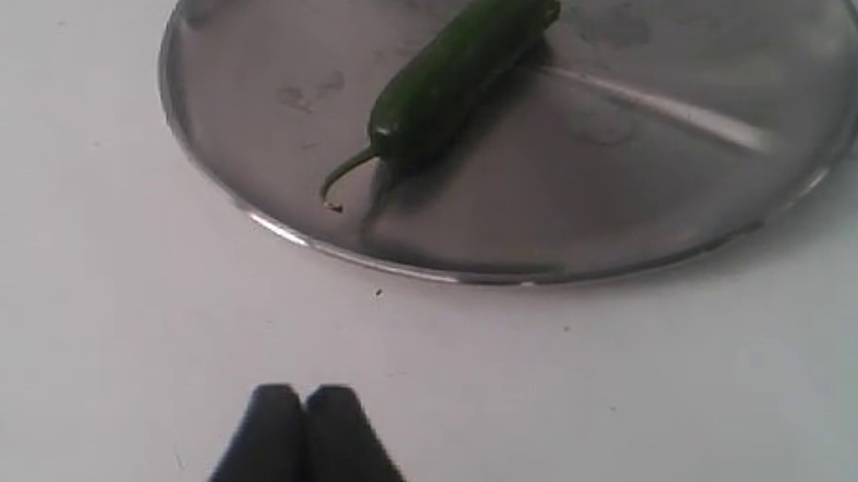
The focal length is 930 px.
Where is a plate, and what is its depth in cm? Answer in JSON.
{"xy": [758, 21], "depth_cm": 36.5}
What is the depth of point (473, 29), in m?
0.350
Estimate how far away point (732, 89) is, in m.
0.346
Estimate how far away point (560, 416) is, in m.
0.259
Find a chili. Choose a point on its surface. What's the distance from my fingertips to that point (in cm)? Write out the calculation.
Where the fingertips would meet: at (305, 453), depth ≈ 12.0 cm
Chili: at (450, 82), depth ≈ 33.5 cm
Ahead = object depth - fingertip depth = 33.5 - 12.0 = 21.5 cm
Right of the fingertips ≈ 5.5 cm
Down from the fingertips ≈ -7.6 cm
Distance = √(ahead² + right² + down²) = √(21.5² + 5.5² + (-7.6)²) = 23.5 cm
